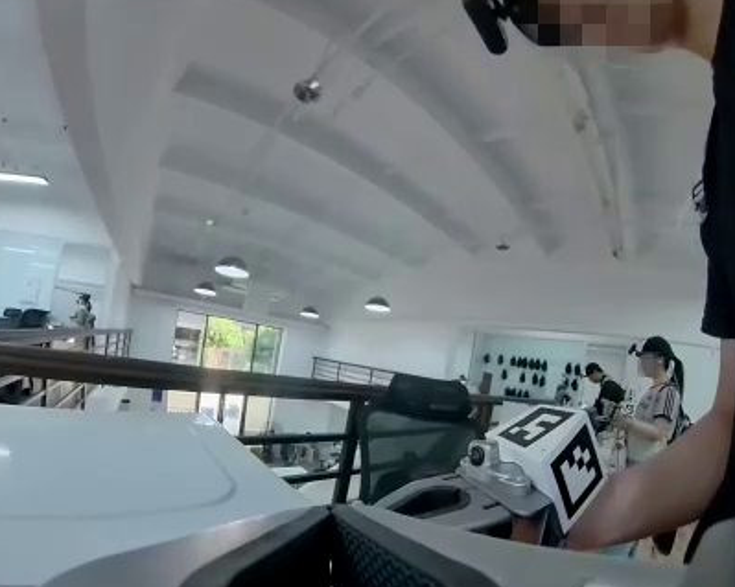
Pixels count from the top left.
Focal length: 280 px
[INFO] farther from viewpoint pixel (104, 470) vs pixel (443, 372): pixel (443, 372)
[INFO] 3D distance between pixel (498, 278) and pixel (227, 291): 18.2 feet
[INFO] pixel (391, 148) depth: 11.7 feet
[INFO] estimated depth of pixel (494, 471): 0.6 feet
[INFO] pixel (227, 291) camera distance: 18.5 feet
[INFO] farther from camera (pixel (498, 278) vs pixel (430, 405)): pixel (498, 278)
